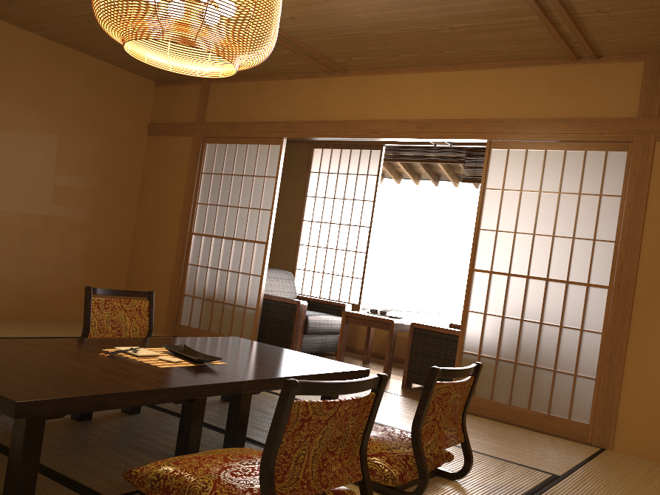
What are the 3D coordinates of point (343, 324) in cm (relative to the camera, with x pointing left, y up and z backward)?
(-12, -69, -587)

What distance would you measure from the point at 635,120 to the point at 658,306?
1179 mm

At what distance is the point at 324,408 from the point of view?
1.95m

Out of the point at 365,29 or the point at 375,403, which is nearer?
the point at 375,403

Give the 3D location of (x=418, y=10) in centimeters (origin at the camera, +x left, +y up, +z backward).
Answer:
(-54, 145, -401)

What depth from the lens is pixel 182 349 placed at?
3.18 metres

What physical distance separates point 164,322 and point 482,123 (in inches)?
141

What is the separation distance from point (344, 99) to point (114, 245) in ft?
9.31

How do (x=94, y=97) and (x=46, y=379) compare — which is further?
(x=94, y=97)

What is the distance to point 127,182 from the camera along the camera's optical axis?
21.9 feet

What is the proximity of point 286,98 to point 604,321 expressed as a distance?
10.7 feet

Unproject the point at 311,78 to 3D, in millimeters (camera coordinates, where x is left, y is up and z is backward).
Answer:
(158, 1451, -5667)

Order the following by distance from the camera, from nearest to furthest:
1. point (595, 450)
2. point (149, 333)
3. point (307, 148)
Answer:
point (595, 450) → point (149, 333) → point (307, 148)

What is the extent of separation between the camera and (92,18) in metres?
5.13

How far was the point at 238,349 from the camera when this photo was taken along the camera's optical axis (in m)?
3.56

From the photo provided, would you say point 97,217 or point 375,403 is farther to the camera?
point 97,217

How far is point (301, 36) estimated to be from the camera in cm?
480

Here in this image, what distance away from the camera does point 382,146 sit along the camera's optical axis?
7.17 metres

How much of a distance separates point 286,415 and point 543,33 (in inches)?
126

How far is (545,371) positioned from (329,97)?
360 centimetres

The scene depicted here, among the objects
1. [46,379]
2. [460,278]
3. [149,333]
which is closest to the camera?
[46,379]

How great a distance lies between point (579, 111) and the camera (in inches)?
171

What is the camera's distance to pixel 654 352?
154 inches
